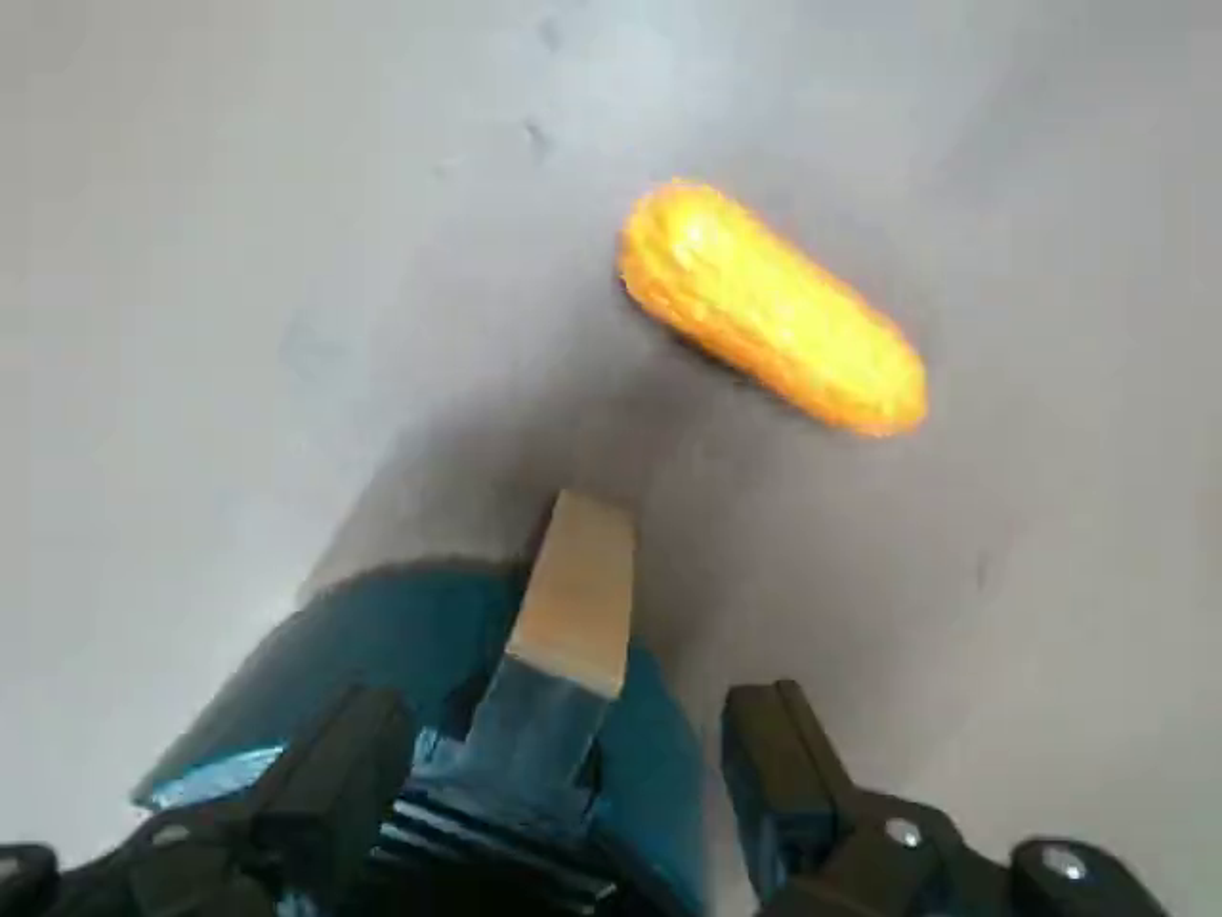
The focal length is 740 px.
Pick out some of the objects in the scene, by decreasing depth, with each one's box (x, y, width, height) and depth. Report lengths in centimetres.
1. yellow corn cob: [621, 181, 307, 255]; 24.3 cm
2. wooden block: [506, 491, 128, 208]; 22.0 cm

